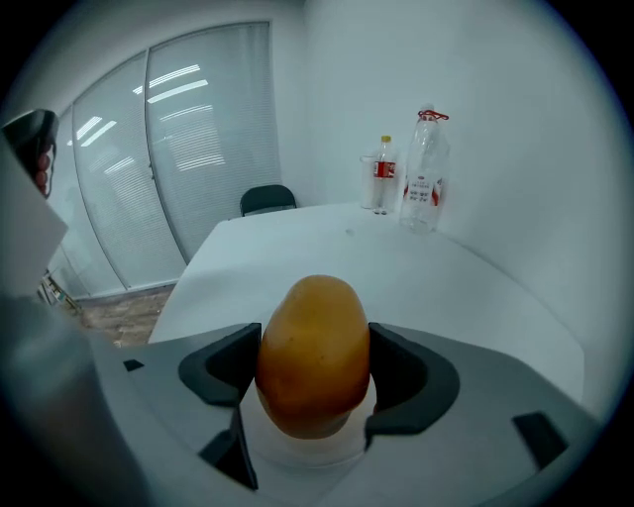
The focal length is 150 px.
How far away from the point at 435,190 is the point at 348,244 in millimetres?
249

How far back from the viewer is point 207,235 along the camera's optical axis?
1.282 m

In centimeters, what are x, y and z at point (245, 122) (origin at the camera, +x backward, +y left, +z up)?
(-93.1, 59.2, 105.9)

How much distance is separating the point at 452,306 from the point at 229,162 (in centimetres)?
153.7

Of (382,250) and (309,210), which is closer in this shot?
(382,250)

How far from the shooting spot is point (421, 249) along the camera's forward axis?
0.287 meters

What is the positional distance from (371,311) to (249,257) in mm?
241

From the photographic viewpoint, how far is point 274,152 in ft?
3.716

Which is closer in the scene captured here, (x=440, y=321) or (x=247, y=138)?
(x=440, y=321)

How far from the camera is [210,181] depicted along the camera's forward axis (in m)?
1.074

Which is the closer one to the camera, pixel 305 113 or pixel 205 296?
pixel 205 296

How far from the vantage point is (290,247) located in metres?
0.316

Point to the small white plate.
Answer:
(296,451)

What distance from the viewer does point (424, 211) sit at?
0.318 metres

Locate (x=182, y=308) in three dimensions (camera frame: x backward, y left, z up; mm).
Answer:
(-171, 201, -86)

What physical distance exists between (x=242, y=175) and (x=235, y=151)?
8.70 inches

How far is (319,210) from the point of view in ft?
1.764

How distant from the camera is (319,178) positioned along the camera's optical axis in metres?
1.117
